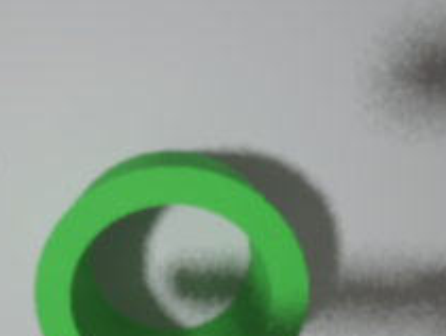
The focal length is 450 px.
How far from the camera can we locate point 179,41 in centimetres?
19.4

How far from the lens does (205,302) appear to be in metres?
0.213

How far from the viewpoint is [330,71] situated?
0.204m

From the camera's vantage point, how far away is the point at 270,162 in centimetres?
20.7

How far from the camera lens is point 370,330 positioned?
22.6 centimetres

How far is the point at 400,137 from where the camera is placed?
8.37 inches

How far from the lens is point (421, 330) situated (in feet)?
0.752
